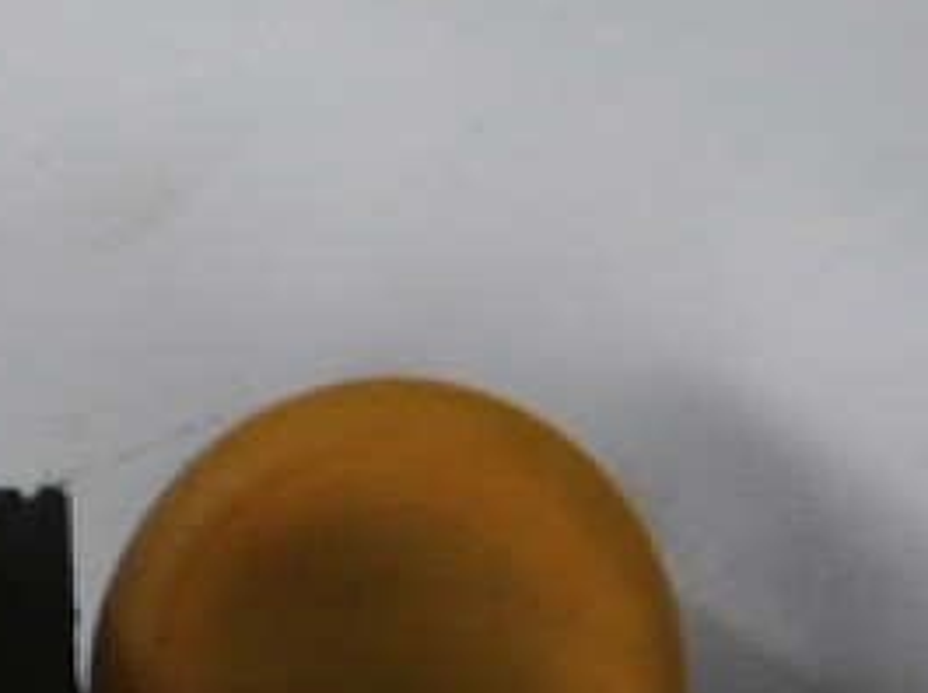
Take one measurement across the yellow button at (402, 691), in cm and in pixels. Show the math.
True size ≈ 3.8 cm
Edges: (92, 691), (681, 691)
Size in the image = 681 − 92 = 589 px
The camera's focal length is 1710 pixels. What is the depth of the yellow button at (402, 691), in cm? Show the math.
Distance = focal length × true size ÷ size in the image = 1710 × 3.8 ÷ 589 = 11.0 cm
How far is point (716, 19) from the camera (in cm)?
19.8
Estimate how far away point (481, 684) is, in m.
0.108
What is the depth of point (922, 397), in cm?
18.8
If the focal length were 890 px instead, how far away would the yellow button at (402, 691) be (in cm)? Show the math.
Distance = focal length × true size ÷ size in the image = 890 × 3.8 ÷ 589 = 5.7 cm
